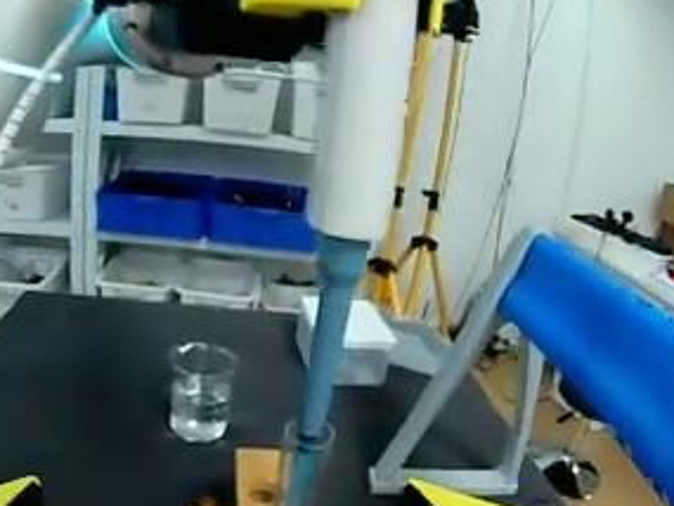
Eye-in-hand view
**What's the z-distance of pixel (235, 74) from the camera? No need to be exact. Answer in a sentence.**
The z-distance from the camera to pixel (235, 74) is 64in.

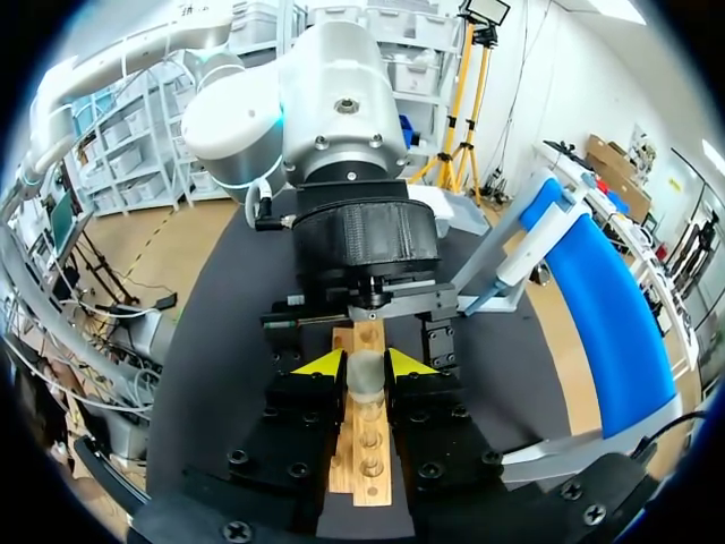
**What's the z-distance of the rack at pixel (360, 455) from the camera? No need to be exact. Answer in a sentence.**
The z-distance from the camera to the rack at pixel (360, 455) is 7in.

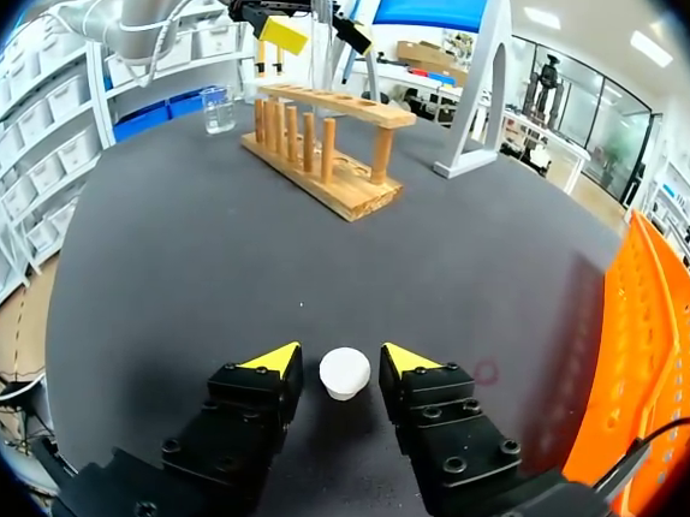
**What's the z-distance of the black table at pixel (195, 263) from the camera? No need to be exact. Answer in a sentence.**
The z-distance from the camera to the black table at pixel (195, 263) is 7in.

